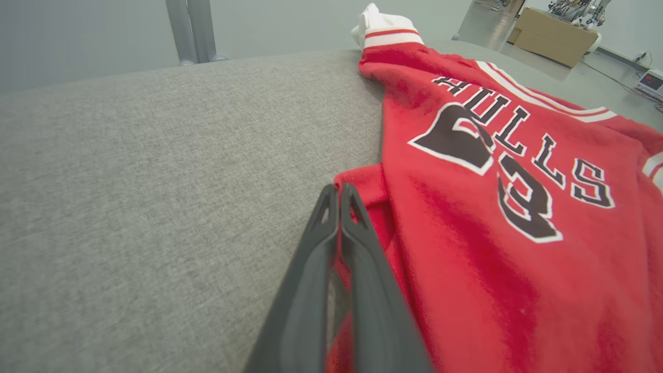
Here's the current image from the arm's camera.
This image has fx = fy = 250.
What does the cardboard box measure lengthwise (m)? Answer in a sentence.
Along its longest axis, the cardboard box measures 0.63 meters.
